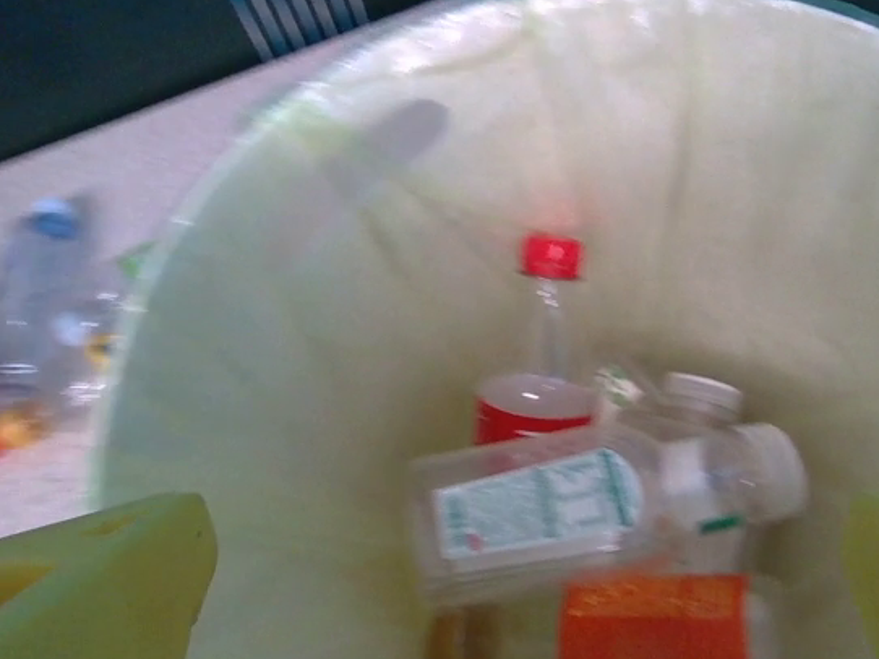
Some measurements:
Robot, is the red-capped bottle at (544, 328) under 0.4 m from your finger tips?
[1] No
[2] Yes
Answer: [2] Yes
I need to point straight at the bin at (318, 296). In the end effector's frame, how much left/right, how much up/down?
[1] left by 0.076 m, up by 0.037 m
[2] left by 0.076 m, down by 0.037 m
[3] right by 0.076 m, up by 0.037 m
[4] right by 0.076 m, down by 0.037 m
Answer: [2] left by 0.076 m, down by 0.037 m
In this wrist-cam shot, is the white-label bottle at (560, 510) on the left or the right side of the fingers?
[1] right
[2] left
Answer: [1] right
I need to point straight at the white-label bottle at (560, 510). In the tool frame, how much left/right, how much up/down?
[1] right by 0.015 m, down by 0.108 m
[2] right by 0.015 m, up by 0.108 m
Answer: [1] right by 0.015 m, down by 0.108 m
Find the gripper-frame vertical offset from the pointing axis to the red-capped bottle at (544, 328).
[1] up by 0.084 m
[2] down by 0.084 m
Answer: [2] down by 0.084 m
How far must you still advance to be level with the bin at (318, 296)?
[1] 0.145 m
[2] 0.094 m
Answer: [1] 0.145 m
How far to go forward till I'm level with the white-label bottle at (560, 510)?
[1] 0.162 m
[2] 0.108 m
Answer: [2] 0.108 m
